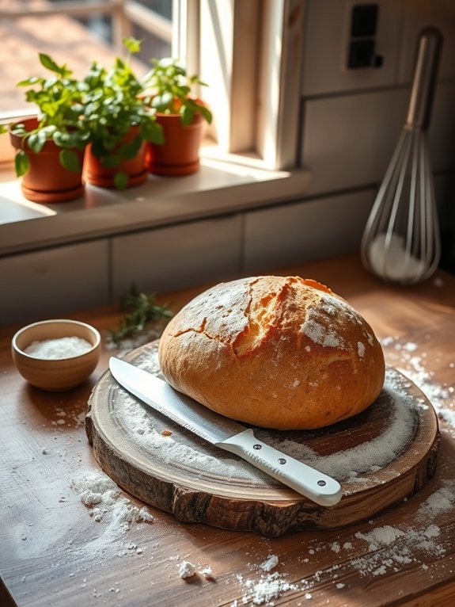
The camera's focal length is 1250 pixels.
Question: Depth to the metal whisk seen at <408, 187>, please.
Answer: 1.65 m

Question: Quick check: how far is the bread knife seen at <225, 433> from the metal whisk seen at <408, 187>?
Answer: 0.61 m

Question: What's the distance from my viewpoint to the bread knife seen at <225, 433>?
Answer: 1.17 m

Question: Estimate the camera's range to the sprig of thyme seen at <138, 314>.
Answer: 1.42 m

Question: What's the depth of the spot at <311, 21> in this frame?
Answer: 1.49 m

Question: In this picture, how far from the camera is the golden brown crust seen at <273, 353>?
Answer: 1.16 m

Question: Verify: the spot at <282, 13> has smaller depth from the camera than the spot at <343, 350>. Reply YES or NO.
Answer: NO

